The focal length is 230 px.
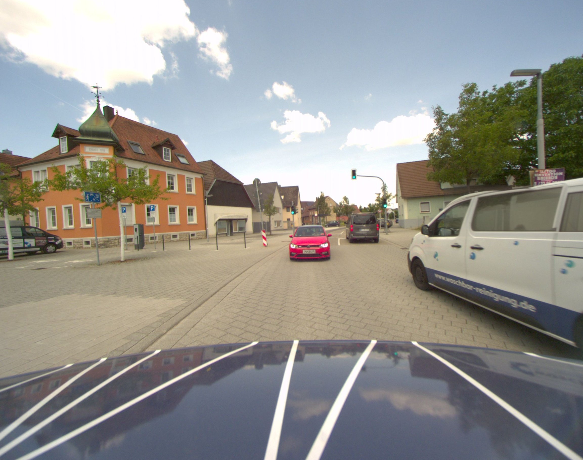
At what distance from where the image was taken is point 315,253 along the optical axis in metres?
9.42

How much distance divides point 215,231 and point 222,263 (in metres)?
19.8

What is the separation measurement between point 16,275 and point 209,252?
7.62 m

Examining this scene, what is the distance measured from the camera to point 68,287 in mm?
6888

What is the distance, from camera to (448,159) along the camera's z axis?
361 inches

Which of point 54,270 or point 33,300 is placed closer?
point 33,300

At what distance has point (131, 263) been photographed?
11074mm

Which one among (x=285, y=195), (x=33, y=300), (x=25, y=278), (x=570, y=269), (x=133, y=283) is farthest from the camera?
(x=285, y=195)

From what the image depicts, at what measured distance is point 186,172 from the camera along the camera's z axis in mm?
24848

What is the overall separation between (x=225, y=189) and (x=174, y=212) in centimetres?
710

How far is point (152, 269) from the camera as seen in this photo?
9.41m

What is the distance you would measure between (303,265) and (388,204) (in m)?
19.2

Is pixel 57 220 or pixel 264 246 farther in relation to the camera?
pixel 57 220

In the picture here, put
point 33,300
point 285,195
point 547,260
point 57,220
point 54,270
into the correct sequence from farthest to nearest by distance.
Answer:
point 285,195, point 57,220, point 54,270, point 33,300, point 547,260

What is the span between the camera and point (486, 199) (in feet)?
91.9

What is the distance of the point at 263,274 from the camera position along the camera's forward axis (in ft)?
24.8

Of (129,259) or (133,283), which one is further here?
(129,259)

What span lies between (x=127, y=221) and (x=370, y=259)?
2053 centimetres

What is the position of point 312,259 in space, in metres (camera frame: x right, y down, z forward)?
(0.95, 1.30, 10.03)

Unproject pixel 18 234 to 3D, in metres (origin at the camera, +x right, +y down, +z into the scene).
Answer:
(-16.94, 0.27, 14.72)

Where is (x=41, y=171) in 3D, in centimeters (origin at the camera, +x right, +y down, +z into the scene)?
(-2141, -502, 2014)

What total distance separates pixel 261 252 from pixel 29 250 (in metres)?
15.2

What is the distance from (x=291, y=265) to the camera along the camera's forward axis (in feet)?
29.5
